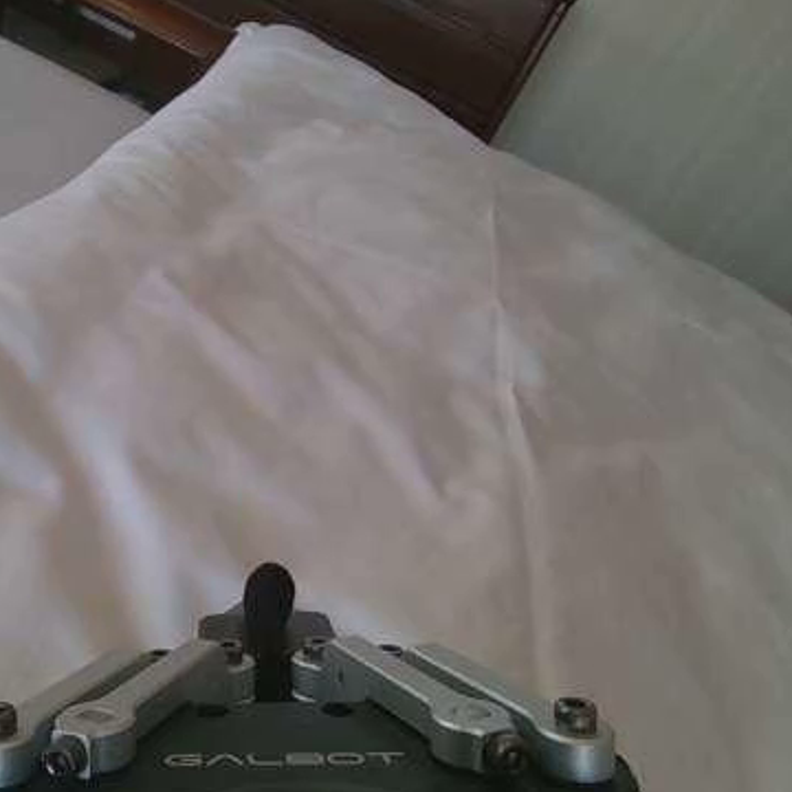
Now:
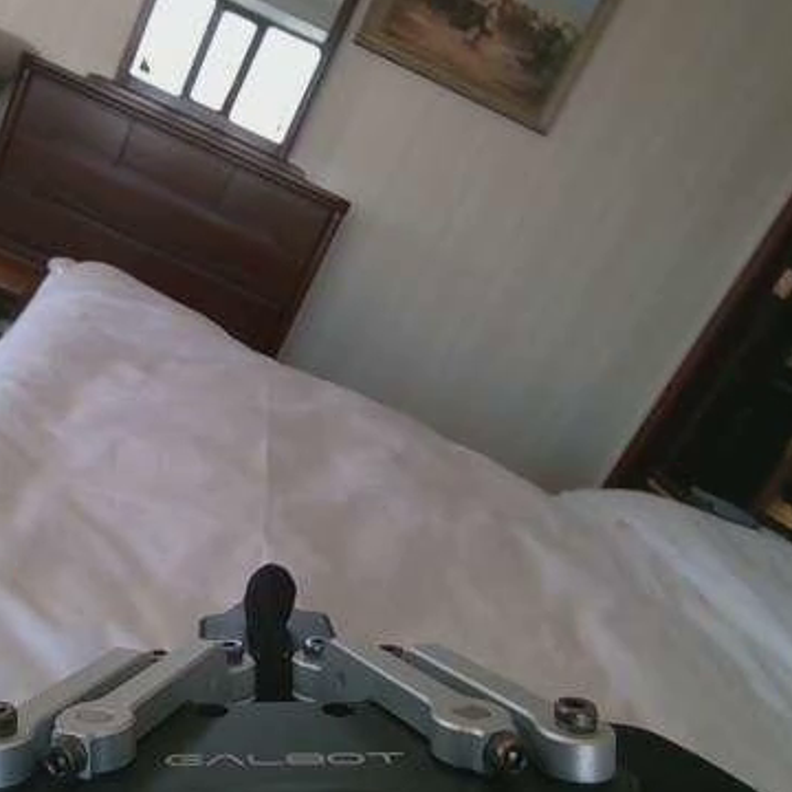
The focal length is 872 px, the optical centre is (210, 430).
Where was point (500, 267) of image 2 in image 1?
[753, 80]
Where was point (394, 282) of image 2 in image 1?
[618, 96]
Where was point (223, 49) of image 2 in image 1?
out of view
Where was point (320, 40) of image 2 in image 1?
out of view
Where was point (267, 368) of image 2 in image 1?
[484, 148]
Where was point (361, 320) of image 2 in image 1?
[572, 140]
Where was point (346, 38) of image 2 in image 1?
out of view
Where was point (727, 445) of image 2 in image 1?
out of view
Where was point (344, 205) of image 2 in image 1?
out of view
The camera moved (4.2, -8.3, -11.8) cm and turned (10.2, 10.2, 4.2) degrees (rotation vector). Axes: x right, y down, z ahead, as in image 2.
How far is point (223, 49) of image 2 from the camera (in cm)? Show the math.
Same point in image 1: out of view, so can't triangulate
Depth by eye ~ 315.4 cm
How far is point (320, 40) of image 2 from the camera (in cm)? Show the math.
Same point in image 1: out of view, so can't triangulate
Depth by eye ~ 313.2 cm
